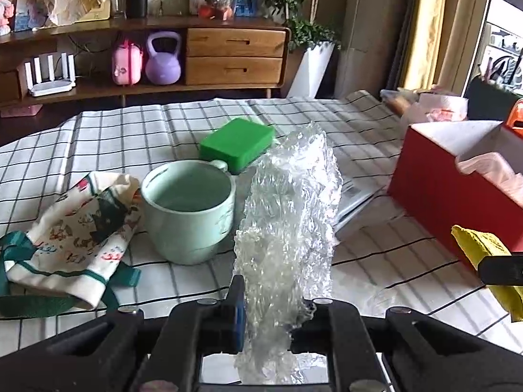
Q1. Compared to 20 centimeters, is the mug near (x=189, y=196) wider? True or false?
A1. false

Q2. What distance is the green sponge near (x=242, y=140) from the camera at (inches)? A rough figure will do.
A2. Roughly 19 inches from the viewpoint.

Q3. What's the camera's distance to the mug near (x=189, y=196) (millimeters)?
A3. 349 millimeters or so.

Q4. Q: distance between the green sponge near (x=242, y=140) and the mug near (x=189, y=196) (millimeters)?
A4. Best guess: 159 millimeters.

